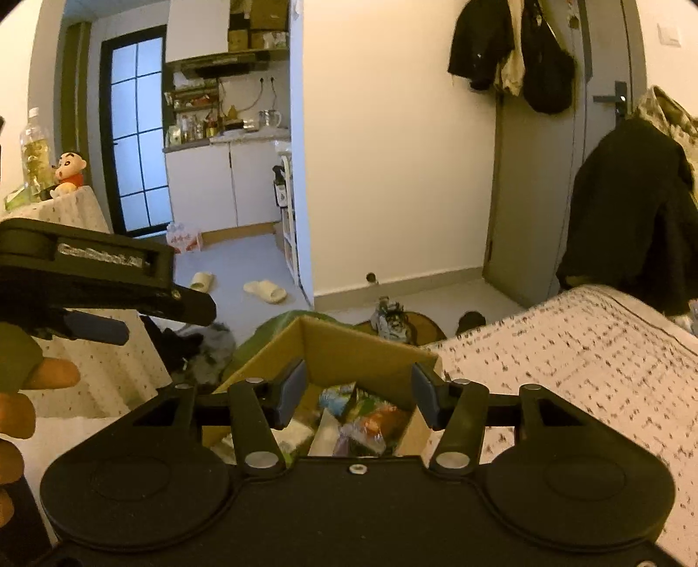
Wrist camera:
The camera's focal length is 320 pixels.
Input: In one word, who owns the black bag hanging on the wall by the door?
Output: Unknown
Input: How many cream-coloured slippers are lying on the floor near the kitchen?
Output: Two slippers
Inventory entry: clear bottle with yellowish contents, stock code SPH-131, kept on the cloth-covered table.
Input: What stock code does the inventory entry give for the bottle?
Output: The stock code given for the bottle is SPH-131.
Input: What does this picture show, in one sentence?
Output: It shows a small living space seen past a black gripper, with a box of packets, a bed, coats by a door and a kitchen area in the background.
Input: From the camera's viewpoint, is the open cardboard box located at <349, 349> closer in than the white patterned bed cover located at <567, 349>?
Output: yep
